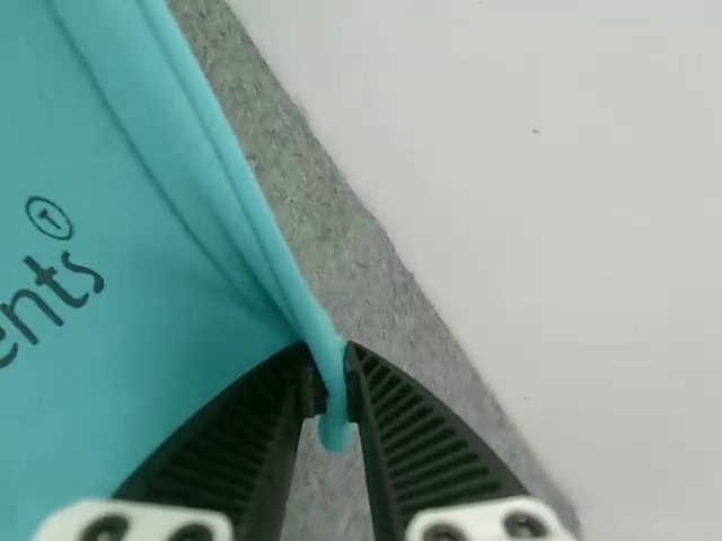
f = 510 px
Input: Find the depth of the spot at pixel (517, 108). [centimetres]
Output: 31.5 centimetres or so.
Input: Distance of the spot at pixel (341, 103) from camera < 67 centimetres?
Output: yes
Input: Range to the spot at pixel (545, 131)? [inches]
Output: The spot at pixel (545, 131) sits about 12.5 inches away.
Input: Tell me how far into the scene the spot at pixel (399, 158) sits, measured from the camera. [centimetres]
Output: Around 35.9 centimetres.
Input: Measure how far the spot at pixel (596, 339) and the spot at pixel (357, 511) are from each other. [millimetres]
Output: Somewhere around 231 millimetres.
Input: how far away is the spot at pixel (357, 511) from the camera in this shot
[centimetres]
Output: About 30.3 centimetres from the camera.
